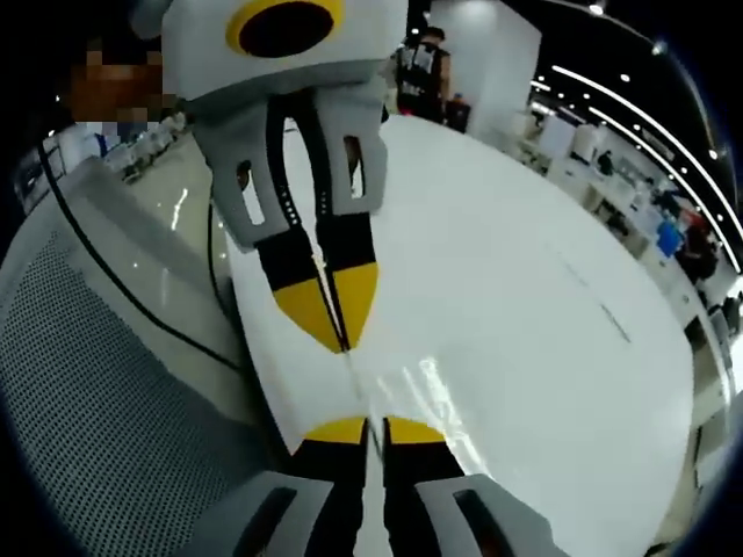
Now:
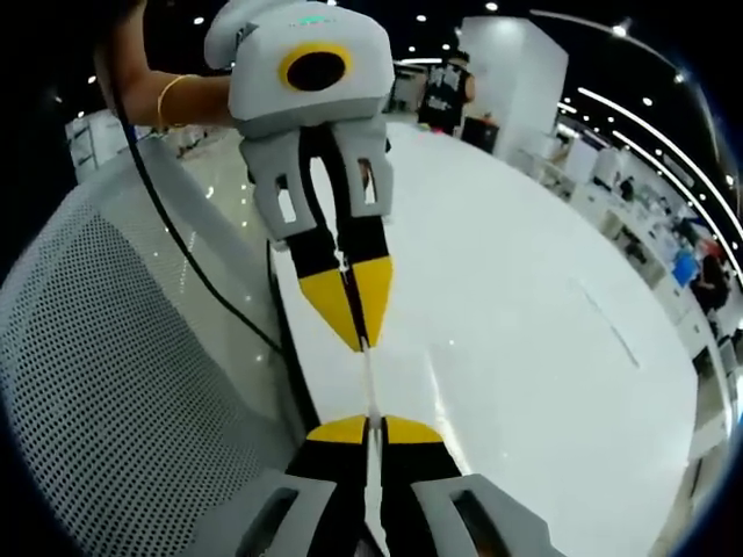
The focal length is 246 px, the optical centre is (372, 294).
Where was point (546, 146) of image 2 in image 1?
[520, 124]
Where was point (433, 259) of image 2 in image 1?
[398, 245]
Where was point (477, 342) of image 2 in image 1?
[449, 335]
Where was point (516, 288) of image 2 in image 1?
[491, 270]
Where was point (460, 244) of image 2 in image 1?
[428, 226]
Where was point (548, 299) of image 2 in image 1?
[528, 280]
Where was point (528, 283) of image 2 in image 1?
[506, 264]
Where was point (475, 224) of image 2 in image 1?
[445, 204]
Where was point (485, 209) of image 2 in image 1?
[456, 188]
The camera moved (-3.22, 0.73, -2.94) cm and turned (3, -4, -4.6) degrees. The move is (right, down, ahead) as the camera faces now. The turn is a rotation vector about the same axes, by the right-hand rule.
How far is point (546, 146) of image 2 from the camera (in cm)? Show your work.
In image 1: (520, 124)
Lens distortion: too large to triangulate
Estimated depth ≈ 166.4 cm
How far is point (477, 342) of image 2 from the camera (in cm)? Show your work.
In image 1: (449, 335)
Lens distortion: too large to triangulate
Estimated depth ≈ 29.9 cm
